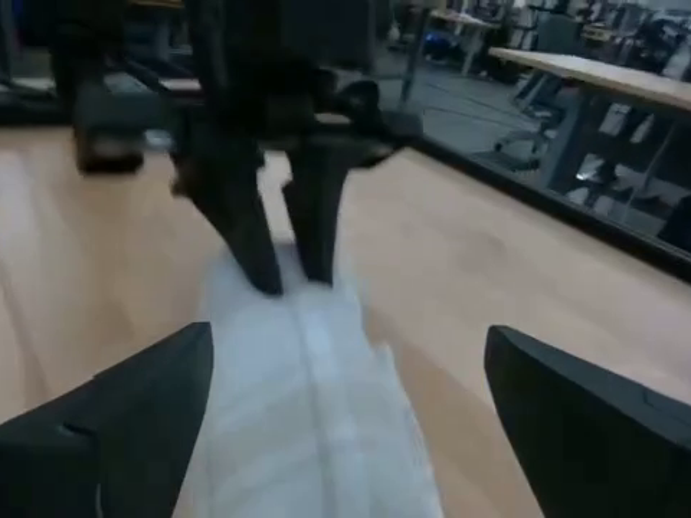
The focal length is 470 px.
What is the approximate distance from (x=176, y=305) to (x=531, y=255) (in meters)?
0.314

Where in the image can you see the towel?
(308, 403)

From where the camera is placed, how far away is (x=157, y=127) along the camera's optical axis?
19.8 centimetres

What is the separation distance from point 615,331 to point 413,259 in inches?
6.02

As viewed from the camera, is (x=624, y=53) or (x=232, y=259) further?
(x=624, y=53)

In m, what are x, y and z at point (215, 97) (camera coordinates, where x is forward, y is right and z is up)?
(0.216, -0.061, 0.076)

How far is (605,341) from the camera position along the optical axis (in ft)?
1.114

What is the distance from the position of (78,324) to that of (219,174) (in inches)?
4.70

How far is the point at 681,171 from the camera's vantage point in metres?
2.109

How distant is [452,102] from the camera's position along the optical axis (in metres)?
3.982

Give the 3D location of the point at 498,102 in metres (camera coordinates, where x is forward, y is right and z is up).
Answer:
(4.087, 1.290, 1.323)

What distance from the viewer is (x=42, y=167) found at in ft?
1.274

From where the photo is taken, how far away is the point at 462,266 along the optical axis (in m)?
0.389

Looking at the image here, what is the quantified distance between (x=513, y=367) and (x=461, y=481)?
0.144 m

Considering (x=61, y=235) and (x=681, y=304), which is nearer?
(x=61, y=235)

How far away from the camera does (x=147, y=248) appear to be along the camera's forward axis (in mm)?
320

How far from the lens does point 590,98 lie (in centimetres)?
242.2

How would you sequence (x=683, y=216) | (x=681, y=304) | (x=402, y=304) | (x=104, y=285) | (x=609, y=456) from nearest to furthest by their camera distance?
1. (x=609, y=456)
2. (x=104, y=285)
3. (x=402, y=304)
4. (x=681, y=304)
5. (x=683, y=216)
